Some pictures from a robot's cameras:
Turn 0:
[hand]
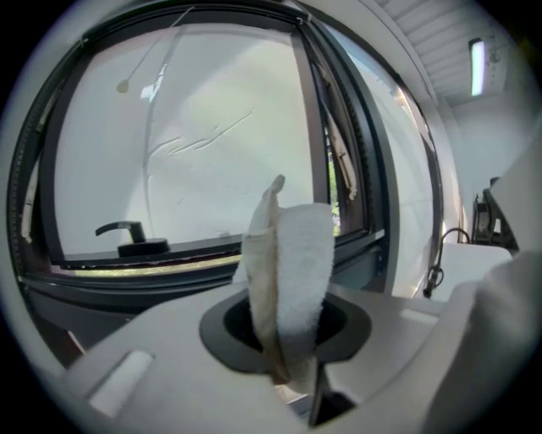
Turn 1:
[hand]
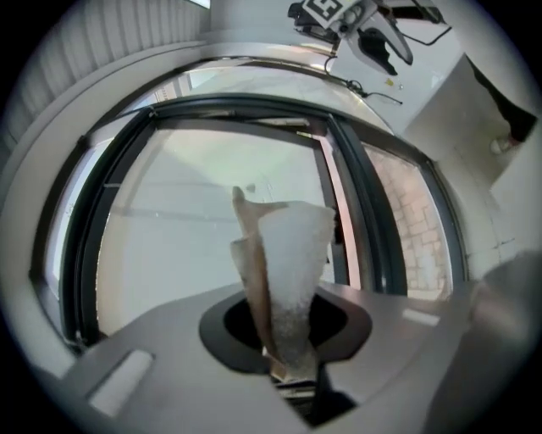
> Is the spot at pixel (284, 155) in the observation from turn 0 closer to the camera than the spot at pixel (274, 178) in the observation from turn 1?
yes
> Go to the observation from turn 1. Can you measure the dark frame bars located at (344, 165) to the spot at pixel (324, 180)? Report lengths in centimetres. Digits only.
10.0
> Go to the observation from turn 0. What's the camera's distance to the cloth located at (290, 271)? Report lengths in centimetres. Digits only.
6.4
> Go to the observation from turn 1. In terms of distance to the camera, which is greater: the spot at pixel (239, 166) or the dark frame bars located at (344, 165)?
spot at pixel (239, 166)
